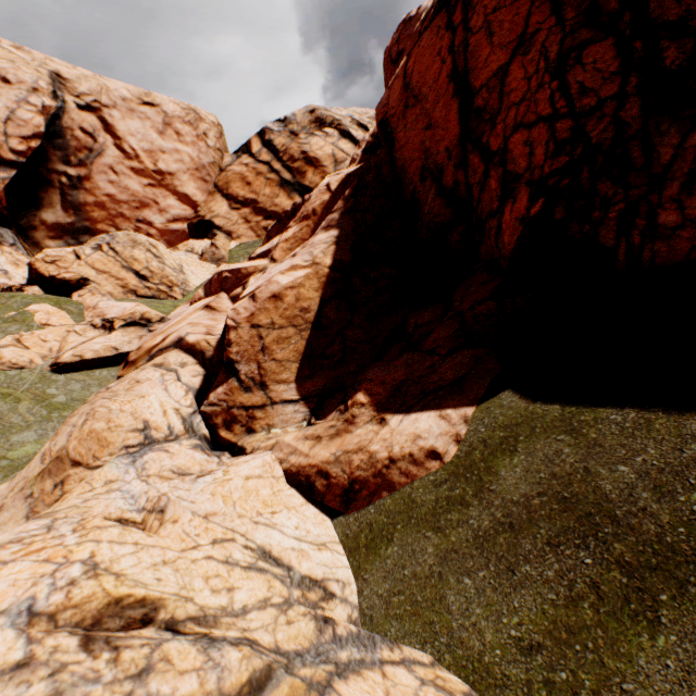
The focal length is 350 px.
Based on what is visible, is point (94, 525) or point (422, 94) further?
point (422, 94)

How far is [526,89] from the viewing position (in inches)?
398

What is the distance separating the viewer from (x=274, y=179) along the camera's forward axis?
120 feet

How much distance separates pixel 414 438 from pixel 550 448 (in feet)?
9.79

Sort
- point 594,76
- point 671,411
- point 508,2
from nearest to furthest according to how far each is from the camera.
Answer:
point 671,411 < point 594,76 < point 508,2

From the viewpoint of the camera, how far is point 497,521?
6.55 metres

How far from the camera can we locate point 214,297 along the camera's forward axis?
19141 millimetres

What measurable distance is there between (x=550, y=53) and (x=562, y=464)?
10.8 metres

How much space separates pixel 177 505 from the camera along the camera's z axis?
8086mm

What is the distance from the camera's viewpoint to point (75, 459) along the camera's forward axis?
1002 cm

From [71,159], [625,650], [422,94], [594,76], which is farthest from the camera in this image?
[71,159]

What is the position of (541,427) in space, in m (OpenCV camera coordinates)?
(3.98, 1.65, 7.17)

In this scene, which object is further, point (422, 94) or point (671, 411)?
point (422, 94)

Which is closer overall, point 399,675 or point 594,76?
point 399,675

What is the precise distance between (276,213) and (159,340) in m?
24.0

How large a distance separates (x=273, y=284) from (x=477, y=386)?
821cm

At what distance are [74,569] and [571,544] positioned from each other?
7.50m

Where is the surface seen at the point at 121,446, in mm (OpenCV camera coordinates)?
(-6709, 2912, 10297)

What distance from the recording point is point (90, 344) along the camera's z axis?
16.6m

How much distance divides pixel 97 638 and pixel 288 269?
11508 mm

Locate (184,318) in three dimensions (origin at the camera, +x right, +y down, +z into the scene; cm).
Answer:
(-838, -153, 1781)

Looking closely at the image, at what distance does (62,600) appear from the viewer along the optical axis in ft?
14.4

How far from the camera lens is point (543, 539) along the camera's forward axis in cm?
592
